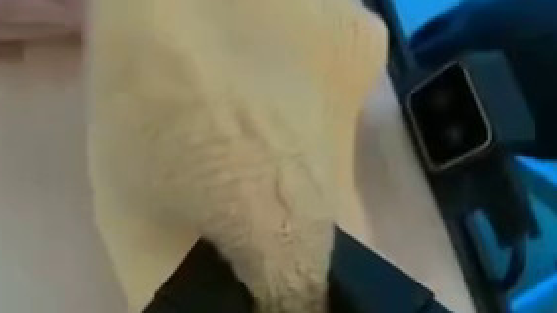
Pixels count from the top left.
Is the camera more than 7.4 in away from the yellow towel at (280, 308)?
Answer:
No.
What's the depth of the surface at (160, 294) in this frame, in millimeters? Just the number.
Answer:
75
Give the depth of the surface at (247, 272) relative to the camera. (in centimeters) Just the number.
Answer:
8
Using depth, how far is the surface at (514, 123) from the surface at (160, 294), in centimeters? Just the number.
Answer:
25
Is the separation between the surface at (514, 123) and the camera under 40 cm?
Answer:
Yes.
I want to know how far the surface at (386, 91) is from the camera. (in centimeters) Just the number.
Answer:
34
